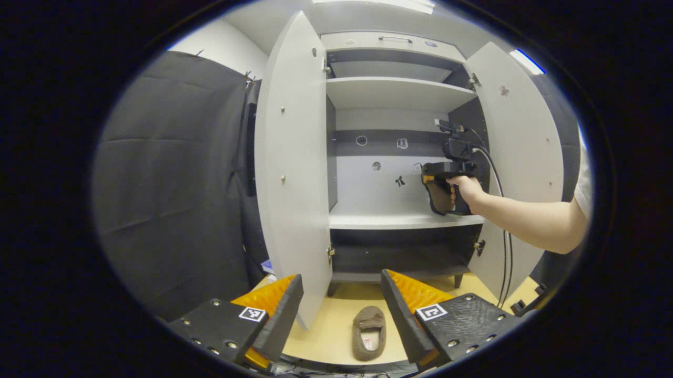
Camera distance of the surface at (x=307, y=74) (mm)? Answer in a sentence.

Relative to the camera, the surface at (x=307, y=74) sits at a depth of 245 mm.

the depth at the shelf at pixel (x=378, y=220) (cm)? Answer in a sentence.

Measured from the camera, the shelf at pixel (x=378, y=220) is 41.6 cm away.

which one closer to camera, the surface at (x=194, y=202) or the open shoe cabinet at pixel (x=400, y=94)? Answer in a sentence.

Comparing the surface at (x=194, y=202) with the open shoe cabinet at pixel (x=400, y=94), the nearer to the camera is the open shoe cabinet at pixel (x=400, y=94).

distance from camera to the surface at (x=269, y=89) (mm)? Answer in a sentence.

In camera coordinates, the surface at (x=269, y=89) has a depth of 143 mm.

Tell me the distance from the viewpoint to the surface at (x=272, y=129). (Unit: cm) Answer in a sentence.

Relative to the camera, the surface at (x=272, y=129) sits at a depth of 16.2 cm.

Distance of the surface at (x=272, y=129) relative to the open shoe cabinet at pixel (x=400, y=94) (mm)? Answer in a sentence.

The direct distance between the open shoe cabinet at pixel (x=400, y=94) and the surface at (x=272, y=129) works out to 518 mm.

